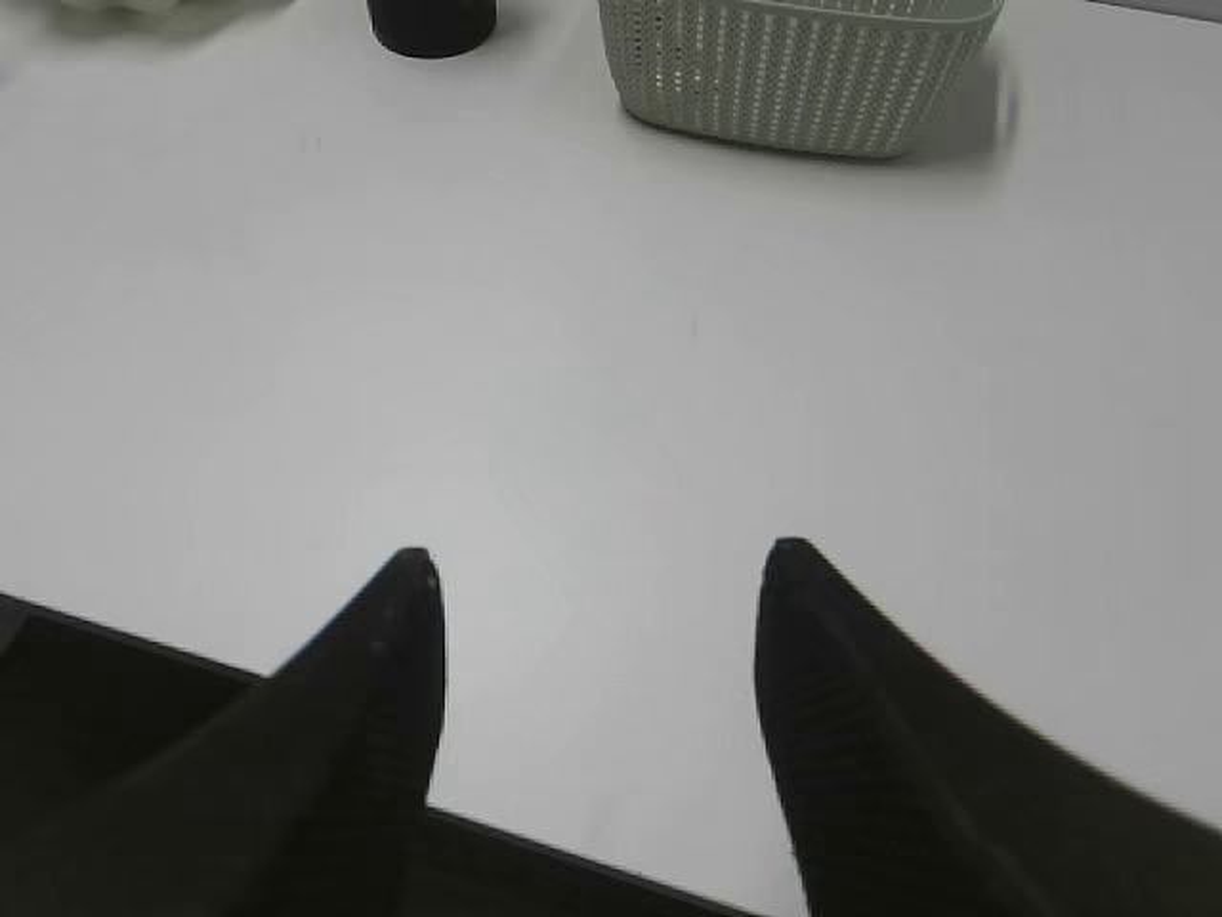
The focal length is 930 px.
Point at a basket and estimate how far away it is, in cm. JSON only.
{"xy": [802, 65], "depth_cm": 46.3}
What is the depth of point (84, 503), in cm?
38.7
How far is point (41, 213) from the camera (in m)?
0.485
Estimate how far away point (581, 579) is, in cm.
36.7
